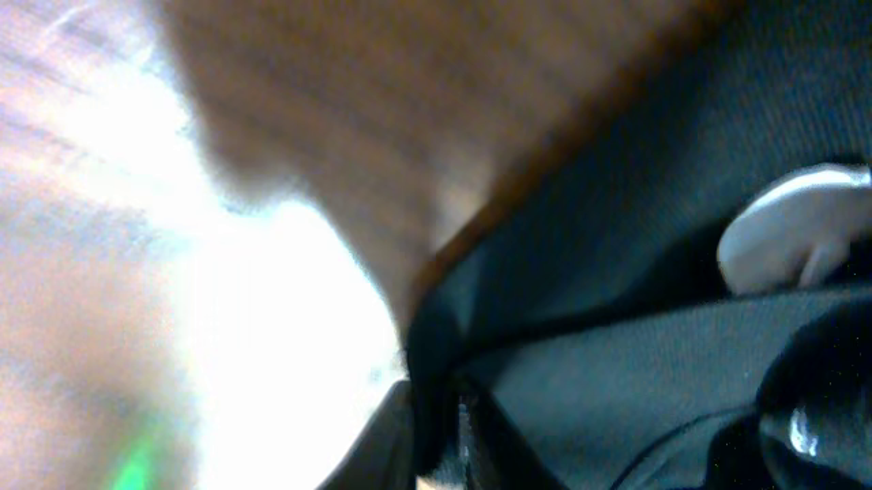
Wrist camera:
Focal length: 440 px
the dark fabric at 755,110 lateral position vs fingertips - right: 5.1cm
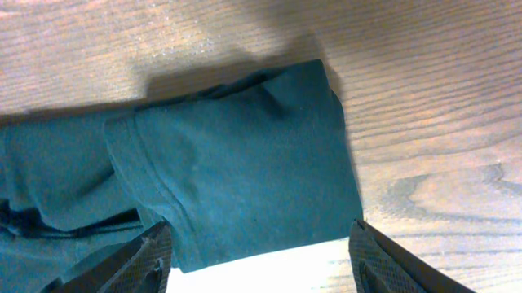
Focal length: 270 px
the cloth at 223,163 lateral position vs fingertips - left: 2.4cm
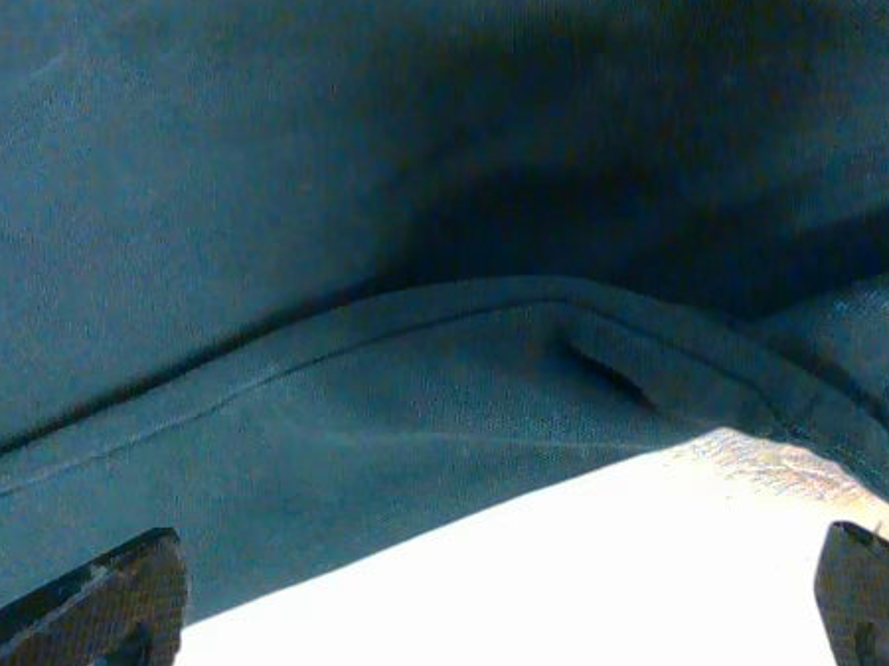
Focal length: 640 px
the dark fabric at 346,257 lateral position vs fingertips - left: 3.9cm
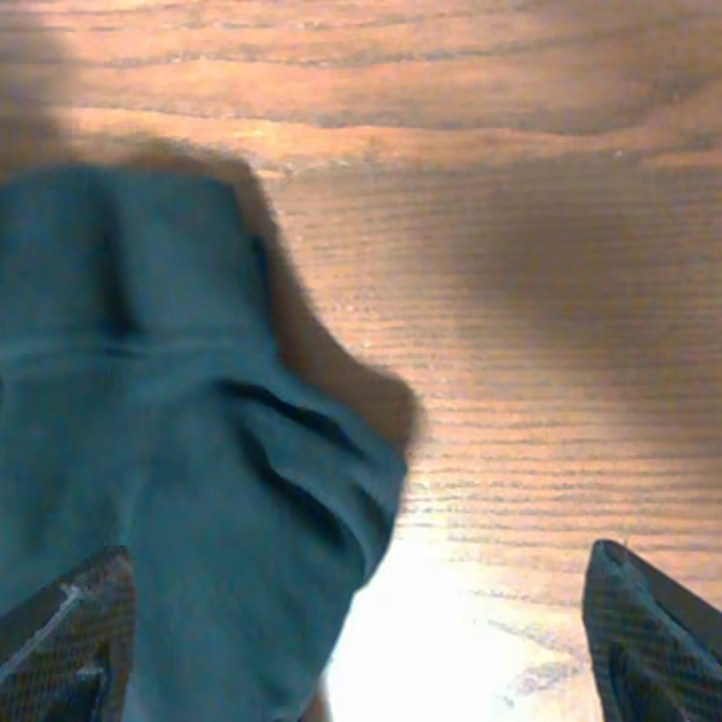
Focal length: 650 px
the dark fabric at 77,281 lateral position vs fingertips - left: 10.7cm
